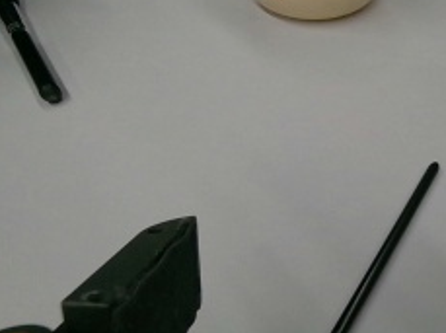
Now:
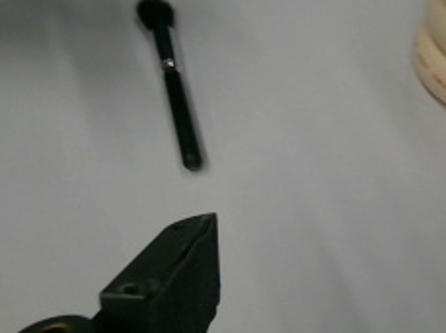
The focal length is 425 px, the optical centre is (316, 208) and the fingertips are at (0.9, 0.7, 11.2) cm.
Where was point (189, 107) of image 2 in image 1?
[42, 56]
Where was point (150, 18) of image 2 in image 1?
out of view
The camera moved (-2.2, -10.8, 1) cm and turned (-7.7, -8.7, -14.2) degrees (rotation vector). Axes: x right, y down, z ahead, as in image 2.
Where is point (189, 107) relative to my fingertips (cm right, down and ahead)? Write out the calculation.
In image 1: (42, 56)
Lens distortion: small
Corrected for the turn = (42, 56) rotated by (7.7, 8.7, 14.2) degrees = (161, -53)
Parallax in y = -53 - 107 = -160 px
Pixels from centre = -53 - 208 = -261 px
Depth = (focal length * move down - pixels from centre * move ahead) / parallax = (425 * (-10.8) - (-261) * 1) / (-160) = (-4590 - (-261)) / (-160) = -4329 / (-160) = 27.1 cm
Right of the camera = (x - centre x) * depth / focal length = (189 - 316) * 27.1 / 425 = -8.1 cm
Down from the camera = (y - centre y) * depth / focal length = (107 - 208) * 27.1 / 425 = -6.4 cm
From the fingertips = (right, down, depth) - fingertips = (-8.1, -6.4, 27.1) - (0.9, 0.7, 11.2) = (-9.0, -7.1, 15.9) cm
Would closing now pinch that exact spot? no
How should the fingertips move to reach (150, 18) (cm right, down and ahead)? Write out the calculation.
In image 1: out of view, so can't triangulate
Estimated depth ~ 29.7 cm
Right of the camera ~ -11.7 cm
Down from the camera ~ -13.4 cm
From the fingertips = (right, down, depth) - fingertips = (-11.7, -13.4, 29.7) - (0.9, 0.7, 11.2) = (-12.6, -14.1, 18.5) cm
Would closing now pinch that exact spot? no
